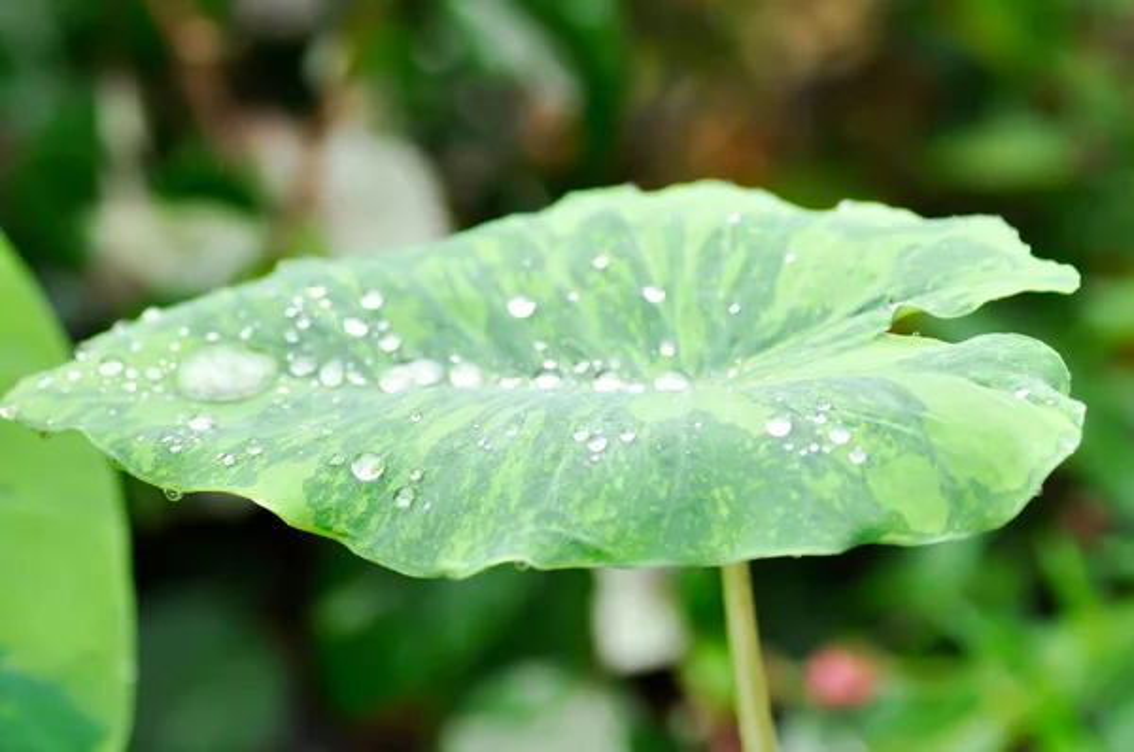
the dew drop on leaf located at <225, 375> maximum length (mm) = 19
